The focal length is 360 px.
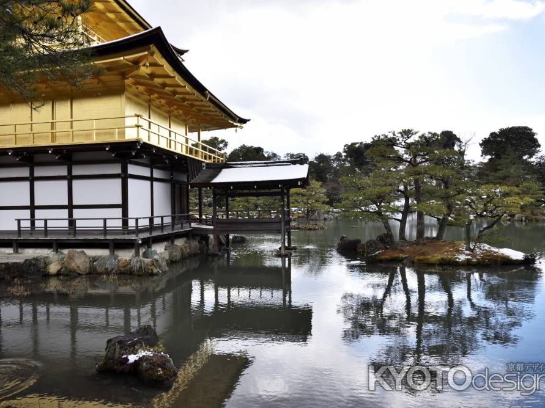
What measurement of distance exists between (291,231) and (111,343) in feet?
82.9

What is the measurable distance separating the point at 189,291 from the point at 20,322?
4426 millimetres

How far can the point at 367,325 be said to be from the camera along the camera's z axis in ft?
26.3

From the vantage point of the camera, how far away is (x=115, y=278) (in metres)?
12.8

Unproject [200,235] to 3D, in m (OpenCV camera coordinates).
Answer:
(-4.09, 1.78, 20.40)

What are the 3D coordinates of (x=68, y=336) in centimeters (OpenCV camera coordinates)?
(-425, 275, 743)

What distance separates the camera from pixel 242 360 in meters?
6.34

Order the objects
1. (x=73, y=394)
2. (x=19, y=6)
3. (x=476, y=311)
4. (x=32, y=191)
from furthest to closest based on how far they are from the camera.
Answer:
(x=32, y=191) > (x=476, y=311) > (x=19, y=6) > (x=73, y=394)

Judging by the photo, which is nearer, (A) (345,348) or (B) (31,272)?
(A) (345,348)

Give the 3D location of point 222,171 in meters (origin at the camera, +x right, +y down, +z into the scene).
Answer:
(-2.52, -1.63, 18.35)

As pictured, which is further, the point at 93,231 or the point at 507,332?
the point at 93,231

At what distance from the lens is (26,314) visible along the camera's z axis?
29.1 ft

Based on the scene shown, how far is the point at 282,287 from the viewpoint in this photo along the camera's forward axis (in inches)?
466

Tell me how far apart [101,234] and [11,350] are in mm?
8079

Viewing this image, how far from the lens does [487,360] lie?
6273 millimetres

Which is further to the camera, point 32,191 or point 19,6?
point 32,191

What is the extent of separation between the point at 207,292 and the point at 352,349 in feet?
18.7

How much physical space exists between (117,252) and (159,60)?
754 centimetres

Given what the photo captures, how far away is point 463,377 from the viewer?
226 inches

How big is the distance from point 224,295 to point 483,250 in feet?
37.2

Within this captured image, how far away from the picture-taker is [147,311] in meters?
9.24

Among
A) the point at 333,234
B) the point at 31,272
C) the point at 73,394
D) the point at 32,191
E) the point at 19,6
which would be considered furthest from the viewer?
the point at 333,234

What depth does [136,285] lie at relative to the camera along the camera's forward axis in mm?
11946
